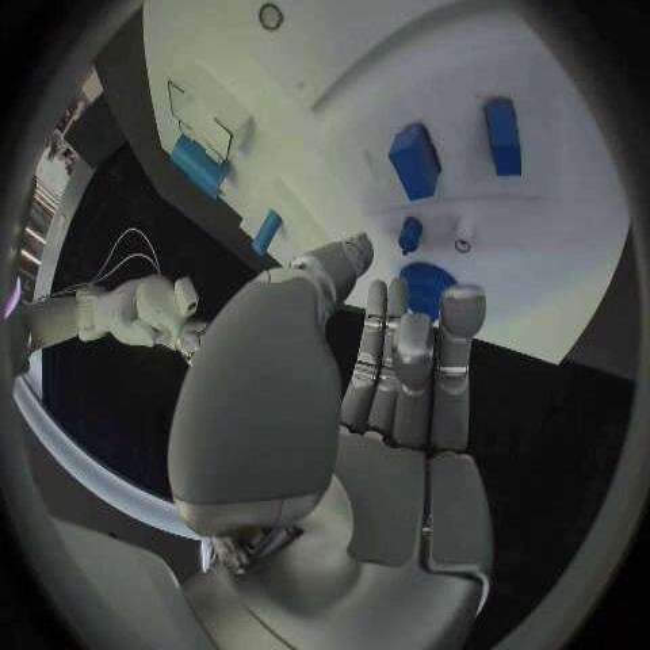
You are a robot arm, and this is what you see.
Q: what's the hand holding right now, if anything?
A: nothing that I can see
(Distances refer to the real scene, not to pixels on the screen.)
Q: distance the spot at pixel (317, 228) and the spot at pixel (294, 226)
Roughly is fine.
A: approx 25mm
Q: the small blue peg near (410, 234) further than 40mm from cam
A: Yes.
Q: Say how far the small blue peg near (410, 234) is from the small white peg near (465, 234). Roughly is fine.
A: Close to 34mm.
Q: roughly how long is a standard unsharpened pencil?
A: about 19 cm
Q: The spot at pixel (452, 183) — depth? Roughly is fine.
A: The depth is 61mm.
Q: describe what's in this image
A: A fisheye wrist view of a grey robot hand with its fingers extended toward a white surface with several blue pieces on it, with another robotic hand off to the left.
